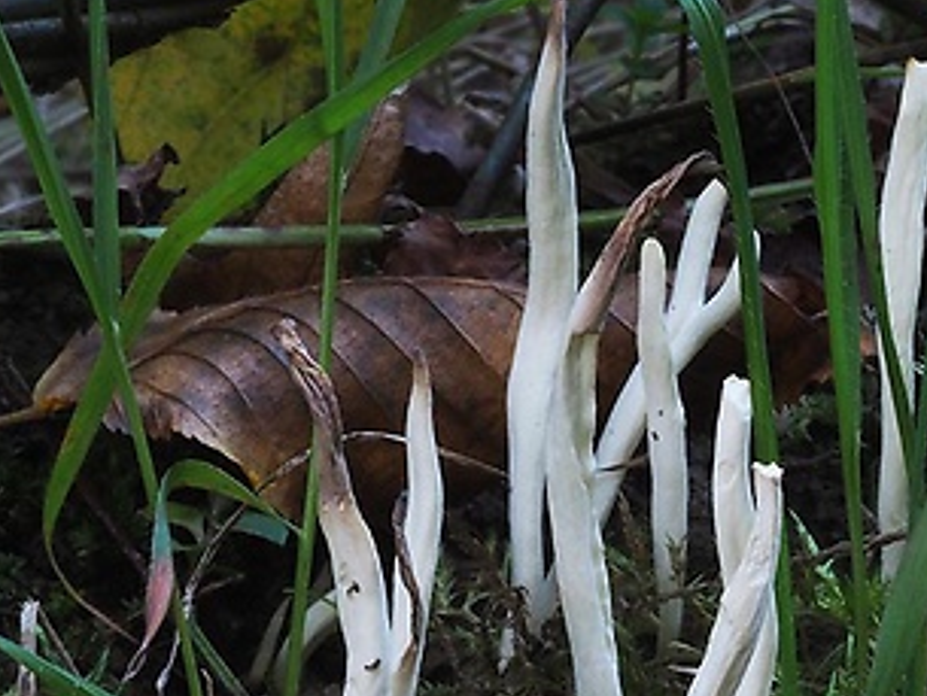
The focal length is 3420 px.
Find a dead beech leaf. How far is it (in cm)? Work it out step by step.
Location: (375, 375)
Edge pixels: (34, 399), (825, 351)
Size in the image = √((825 - 34)² + (399 - 351)²) = 792 px
Actual size ≈ 9.6 cm
Distance = focal length · actual size / size in the image = 3420 · 9.6 / 792 = 41.5 cm
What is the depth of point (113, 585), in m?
0.419
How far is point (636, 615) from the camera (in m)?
0.397
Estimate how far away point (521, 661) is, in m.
0.385
